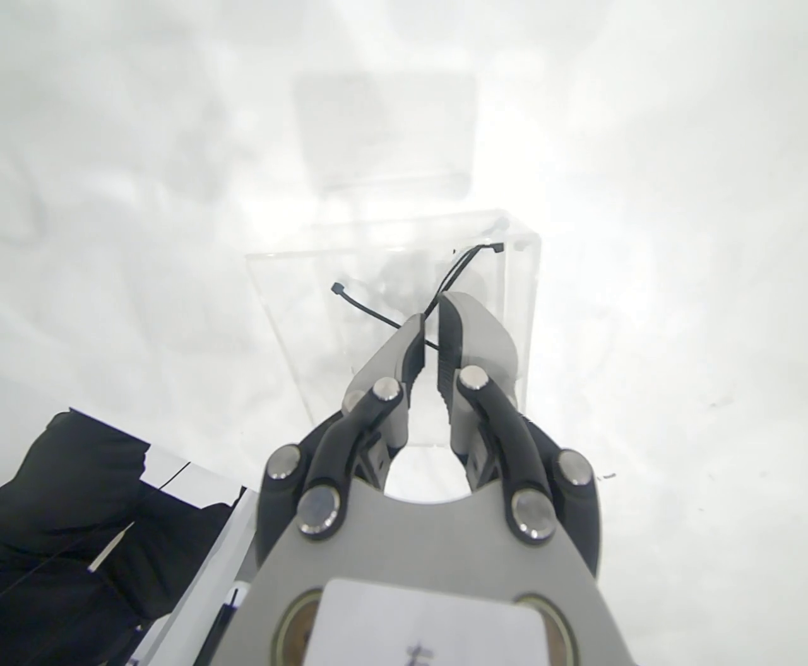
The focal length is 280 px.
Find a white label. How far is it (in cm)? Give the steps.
Pixel: (366, 623)
Edge pixels: (315, 622), (542, 622)
Span in the image = 542 - 315 = 227 px
Actual span ≈ 3.6 cm
Depth = focal length * actual span / span in the image = 280 * 3.6 / 227 = 4.4 cm
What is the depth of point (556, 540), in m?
0.054
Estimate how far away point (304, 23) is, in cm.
9.3
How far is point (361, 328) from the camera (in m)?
0.147
